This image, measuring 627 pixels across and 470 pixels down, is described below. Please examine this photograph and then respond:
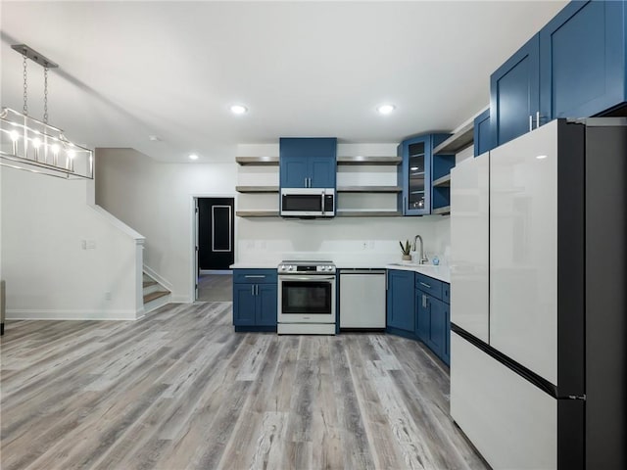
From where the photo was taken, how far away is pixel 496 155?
160 centimetres

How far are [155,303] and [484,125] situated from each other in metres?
5.44

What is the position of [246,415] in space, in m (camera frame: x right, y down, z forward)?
(-0.49, 1.32, 2.20)

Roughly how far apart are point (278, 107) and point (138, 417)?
2.94m

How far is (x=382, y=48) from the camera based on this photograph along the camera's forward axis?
2088 mm

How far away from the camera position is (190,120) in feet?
11.5

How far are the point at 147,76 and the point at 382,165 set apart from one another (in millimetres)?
3113

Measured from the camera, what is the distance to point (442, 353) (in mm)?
2984

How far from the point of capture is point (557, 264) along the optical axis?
3.90 ft

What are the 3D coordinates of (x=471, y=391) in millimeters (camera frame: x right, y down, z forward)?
(974, 962, 1852)

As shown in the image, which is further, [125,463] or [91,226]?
[91,226]

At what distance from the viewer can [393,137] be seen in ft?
13.5

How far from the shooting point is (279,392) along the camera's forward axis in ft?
8.29

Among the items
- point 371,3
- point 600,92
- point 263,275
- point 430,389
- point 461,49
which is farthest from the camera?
point 263,275

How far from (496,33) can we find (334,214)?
101 inches

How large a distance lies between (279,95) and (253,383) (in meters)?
2.65

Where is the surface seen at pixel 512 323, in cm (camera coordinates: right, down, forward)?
(96, 43, 145)

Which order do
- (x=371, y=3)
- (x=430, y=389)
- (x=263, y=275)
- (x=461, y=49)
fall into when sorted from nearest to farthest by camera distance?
(x=371, y=3) → (x=461, y=49) → (x=430, y=389) → (x=263, y=275)

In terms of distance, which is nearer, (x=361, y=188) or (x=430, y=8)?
(x=430, y=8)

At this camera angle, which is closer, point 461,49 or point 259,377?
point 461,49

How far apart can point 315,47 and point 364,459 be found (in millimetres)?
2656

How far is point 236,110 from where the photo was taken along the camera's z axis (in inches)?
125

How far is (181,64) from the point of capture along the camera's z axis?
231cm
